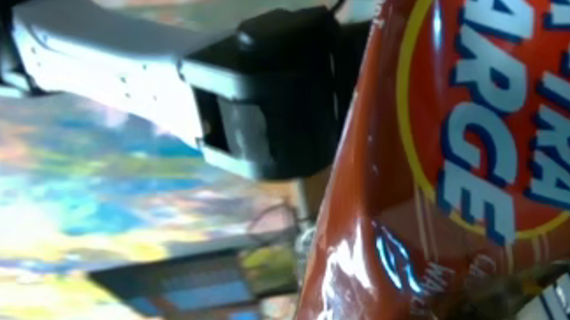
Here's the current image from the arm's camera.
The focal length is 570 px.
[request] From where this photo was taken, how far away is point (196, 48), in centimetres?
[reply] 33.3 centimetres.
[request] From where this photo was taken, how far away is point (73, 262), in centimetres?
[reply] 186.1 centimetres.
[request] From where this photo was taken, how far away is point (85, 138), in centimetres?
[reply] 134.4 centimetres.
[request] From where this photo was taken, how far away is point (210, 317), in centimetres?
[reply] 211.1 centimetres.
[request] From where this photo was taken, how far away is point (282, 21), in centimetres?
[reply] 31.0 centimetres.
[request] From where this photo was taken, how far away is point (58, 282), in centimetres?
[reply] 196.4 centimetres.
